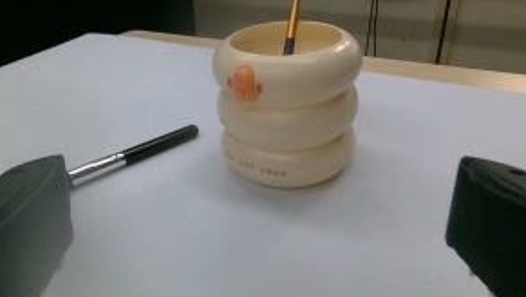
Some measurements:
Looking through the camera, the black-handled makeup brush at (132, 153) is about 33.3 centimeters away.
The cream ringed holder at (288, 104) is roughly 9.6 centimeters across.
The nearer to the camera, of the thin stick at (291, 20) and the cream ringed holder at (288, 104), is the cream ringed holder.
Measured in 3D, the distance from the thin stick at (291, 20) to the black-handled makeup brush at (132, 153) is 16.7 centimeters.
